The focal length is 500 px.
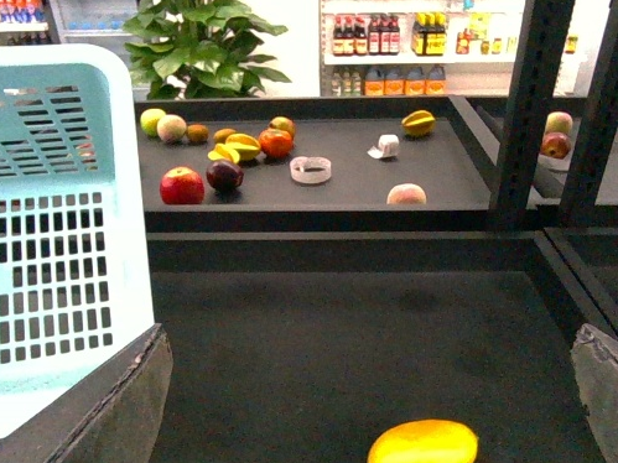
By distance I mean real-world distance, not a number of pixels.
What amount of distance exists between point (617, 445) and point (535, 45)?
732mm

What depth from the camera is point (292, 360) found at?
0.70 metres

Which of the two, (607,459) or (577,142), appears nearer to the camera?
(607,459)

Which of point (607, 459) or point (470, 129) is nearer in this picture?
point (607, 459)

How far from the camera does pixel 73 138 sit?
469 mm

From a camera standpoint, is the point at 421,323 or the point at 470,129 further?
the point at 470,129

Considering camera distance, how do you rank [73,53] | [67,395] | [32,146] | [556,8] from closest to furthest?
1. [67,395]
2. [73,53]
3. [32,146]
4. [556,8]

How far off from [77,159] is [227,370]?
34.7cm

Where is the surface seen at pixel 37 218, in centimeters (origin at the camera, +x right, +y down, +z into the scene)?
(-28.2, -1.4, 51.6)

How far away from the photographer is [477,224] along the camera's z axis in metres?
0.91

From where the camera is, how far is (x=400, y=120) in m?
1.50

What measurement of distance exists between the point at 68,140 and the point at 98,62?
0.343 ft

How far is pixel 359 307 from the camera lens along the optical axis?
783 mm

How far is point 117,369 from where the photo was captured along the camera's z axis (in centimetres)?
8.3

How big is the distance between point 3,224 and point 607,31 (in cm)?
84.6

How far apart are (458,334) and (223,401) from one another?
34.9 centimetres

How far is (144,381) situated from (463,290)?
77.6cm

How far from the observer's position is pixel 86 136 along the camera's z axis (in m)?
0.47

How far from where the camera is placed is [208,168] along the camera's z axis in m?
1.13

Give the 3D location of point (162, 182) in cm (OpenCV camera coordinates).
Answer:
(-31.2, -10.5, 106.1)

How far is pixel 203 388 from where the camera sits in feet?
2.17

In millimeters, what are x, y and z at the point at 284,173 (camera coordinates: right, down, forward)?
(-60, -142, 1214)

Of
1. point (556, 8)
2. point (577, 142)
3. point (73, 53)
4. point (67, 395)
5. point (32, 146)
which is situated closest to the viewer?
point (67, 395)
